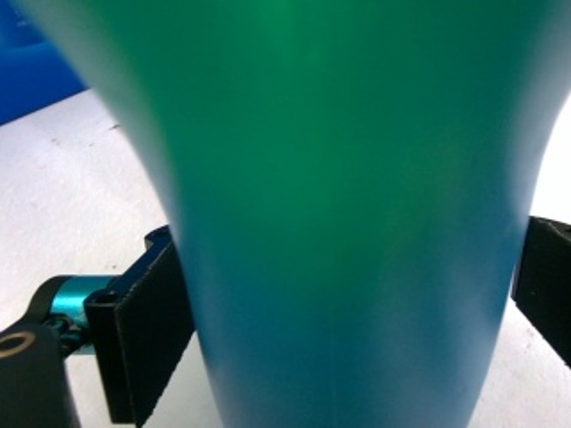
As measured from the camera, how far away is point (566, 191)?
0.192 metres

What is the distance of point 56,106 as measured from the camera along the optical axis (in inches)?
13.03

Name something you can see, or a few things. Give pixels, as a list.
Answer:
- bottle [343,179]

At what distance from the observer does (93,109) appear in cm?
32.0

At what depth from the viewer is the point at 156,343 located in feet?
0.254

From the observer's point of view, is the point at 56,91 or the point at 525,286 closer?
the point at 525,286

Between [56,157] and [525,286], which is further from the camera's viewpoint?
[56,157]

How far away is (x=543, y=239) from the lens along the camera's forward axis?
0.083 meters

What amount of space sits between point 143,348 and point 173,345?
1.2 centimetres

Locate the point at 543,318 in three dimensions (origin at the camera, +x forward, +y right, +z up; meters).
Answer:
(0.084, 0.059, -0.024)

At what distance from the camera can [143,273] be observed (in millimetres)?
75

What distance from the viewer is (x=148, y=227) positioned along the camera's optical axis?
0.210 m

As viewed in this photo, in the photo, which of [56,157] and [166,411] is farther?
[56,157]

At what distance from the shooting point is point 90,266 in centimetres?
19.4

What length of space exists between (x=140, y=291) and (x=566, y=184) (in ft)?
0.716

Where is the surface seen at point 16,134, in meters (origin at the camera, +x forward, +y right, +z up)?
(0.302, -0.197, 0.059)

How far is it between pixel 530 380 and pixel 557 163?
0.140 m
